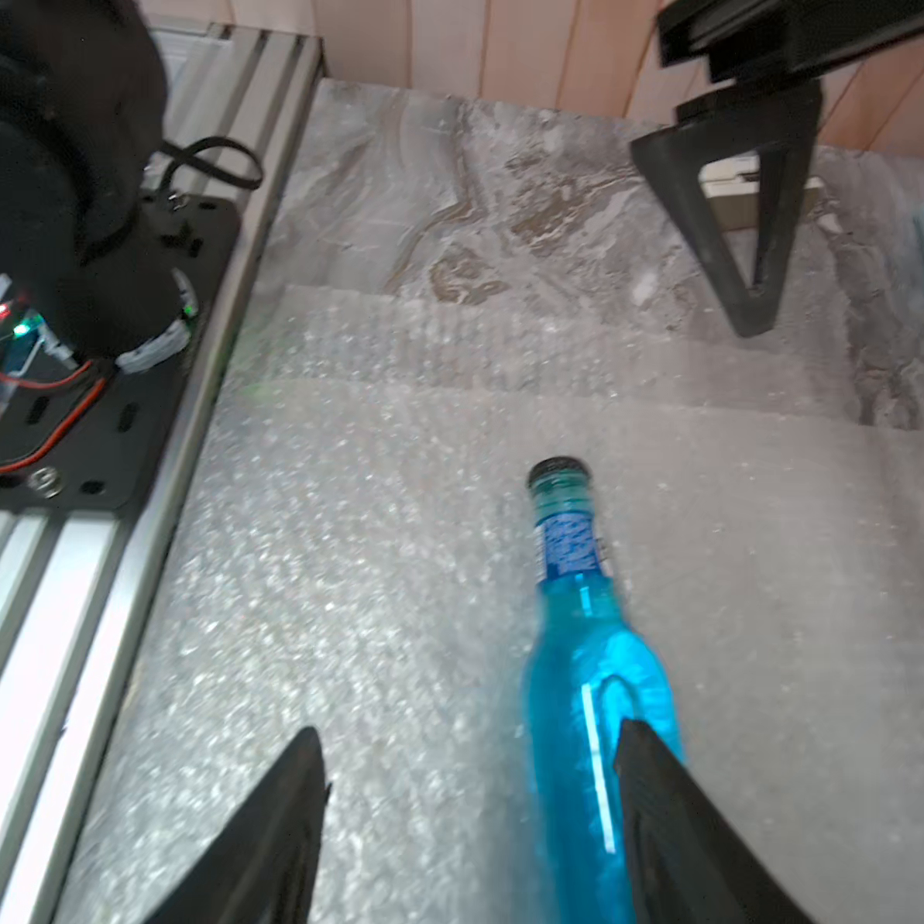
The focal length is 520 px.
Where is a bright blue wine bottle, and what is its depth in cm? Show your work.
Position in the image: (593, 679)
Endpoints: (525, 700), (668, 685)
Size in pixels = √((668 - 525)² + (700 - 685)²) = 144 px
Physical size ≈ 5.0 cm
Depth = focal length × physical size / size in pixels = 520 × 5.0 / 144 = 18.1 cm
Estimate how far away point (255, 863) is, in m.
0.065
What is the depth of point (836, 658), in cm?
23.1
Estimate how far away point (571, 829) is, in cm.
16.1
